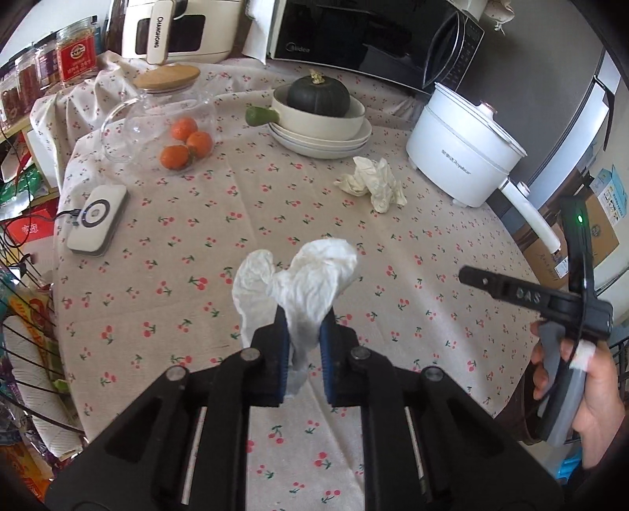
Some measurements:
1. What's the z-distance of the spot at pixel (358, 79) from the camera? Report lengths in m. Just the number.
0.399
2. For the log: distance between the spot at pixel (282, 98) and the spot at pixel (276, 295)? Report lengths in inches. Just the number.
13.6
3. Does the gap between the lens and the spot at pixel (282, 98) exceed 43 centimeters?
no
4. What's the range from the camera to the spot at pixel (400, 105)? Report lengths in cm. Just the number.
47.6
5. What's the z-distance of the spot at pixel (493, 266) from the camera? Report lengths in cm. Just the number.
32.5
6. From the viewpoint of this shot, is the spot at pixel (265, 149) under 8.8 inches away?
no
